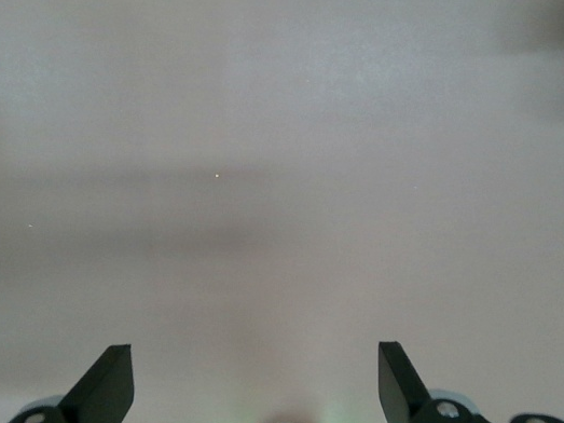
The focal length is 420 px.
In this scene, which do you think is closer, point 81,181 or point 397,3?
point 397,3

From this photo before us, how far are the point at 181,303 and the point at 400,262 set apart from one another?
36.3 centimetres

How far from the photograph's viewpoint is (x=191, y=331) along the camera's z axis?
70.9 cm

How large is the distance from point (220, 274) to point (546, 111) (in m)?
0.553

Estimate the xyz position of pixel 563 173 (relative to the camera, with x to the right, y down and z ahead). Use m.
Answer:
(0.425, -0.058, 0.621)

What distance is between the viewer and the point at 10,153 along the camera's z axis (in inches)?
25.32

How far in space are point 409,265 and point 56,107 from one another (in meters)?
0.597

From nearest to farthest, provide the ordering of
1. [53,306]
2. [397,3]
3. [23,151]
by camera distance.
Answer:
1. [397,3]
2. [23,151]
3. [53,306]

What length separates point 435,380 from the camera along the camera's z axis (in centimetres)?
71.6

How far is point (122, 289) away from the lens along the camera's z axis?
69.4 centimetres

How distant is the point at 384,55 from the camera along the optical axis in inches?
23.19

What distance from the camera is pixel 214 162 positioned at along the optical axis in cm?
63.6

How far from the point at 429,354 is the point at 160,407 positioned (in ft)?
1.571

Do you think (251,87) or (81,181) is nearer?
(251,87)

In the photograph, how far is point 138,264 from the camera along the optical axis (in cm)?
68.2

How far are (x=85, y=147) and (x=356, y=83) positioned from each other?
0.420m

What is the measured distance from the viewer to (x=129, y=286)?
69.2cm

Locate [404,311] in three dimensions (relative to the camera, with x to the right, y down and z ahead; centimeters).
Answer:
(20.1, 16.3, 68.6)

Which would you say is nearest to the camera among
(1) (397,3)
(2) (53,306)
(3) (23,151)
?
(1) (397,3)

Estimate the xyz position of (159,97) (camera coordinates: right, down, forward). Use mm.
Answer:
(-183, -169, 615)

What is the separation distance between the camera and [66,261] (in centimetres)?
68.5

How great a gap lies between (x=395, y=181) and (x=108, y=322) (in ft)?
1.726

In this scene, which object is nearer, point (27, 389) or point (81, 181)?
point (81, 181)
